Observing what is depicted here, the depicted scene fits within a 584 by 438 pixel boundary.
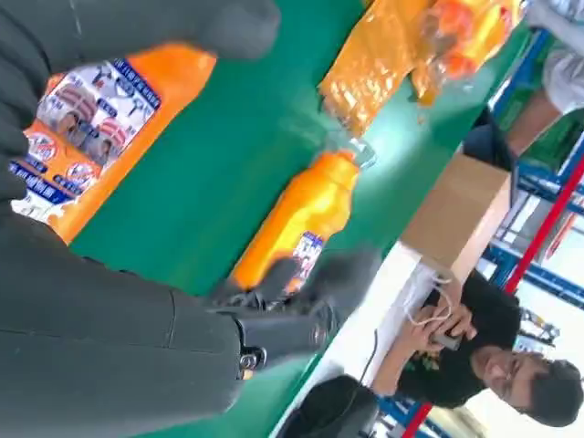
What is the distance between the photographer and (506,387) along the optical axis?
1172 millimetres

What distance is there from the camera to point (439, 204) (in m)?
0.808

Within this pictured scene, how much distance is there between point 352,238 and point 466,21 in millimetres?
357

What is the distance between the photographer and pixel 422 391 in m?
1.393

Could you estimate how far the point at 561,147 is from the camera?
2.441m

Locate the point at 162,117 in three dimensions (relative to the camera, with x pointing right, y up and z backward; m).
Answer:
(-0.079, 0.062, -0.241)

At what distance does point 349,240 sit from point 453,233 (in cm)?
25.4

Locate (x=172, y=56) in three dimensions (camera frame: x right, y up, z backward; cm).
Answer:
(-6.8, 9.3, -22.6)

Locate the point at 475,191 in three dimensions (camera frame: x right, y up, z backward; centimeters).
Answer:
(36.8, 5.6, -78.5)

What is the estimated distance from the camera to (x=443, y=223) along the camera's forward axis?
0.795 meters

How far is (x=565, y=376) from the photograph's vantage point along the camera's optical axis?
42.83 inches

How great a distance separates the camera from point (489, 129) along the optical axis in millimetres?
815

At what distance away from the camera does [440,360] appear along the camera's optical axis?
1.376m

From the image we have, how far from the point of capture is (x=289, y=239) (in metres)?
0.424
